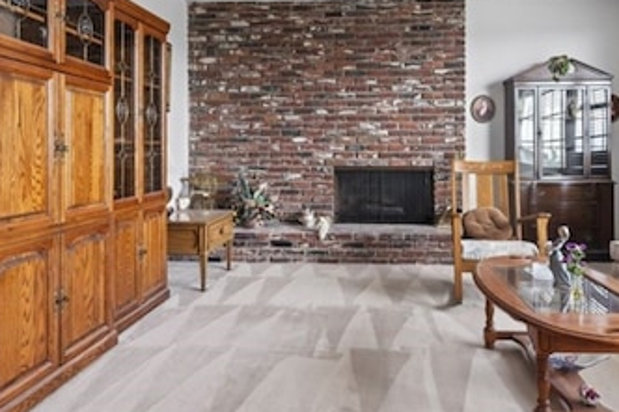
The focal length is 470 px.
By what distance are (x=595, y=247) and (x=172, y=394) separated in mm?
4178

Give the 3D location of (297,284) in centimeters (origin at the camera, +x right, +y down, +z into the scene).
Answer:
(-7, 64, 411)

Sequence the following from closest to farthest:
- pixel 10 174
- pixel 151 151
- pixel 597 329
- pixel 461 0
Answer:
pixel 597 329 < pixel 10 174 < pixel 151 151 < pixel 461 0

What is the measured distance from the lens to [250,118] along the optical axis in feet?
17.1

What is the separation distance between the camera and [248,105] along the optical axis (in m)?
5.19

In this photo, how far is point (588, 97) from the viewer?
14.1 feet

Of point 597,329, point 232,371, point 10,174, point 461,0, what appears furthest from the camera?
point 461,0

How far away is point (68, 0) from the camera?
241cm

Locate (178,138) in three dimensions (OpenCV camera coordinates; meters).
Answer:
(-1.36, -0.74, 5.09)

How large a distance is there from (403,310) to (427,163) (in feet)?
6.85

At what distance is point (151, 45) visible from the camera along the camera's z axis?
3.43m

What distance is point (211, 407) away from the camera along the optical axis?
223cm

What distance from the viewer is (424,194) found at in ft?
16.6

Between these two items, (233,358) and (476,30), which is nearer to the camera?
(233,358)

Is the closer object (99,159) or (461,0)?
(99,159)

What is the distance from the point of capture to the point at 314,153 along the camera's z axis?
514 cm

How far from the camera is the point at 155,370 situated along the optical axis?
8.62 feet

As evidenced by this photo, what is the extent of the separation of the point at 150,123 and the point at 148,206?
593 mm

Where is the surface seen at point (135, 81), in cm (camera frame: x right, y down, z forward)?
(-113, -85, 317)

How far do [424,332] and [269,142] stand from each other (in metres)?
2.94

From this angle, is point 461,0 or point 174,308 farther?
point 461,0

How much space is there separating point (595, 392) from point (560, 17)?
4122 mm

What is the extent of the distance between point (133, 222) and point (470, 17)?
12.9ft
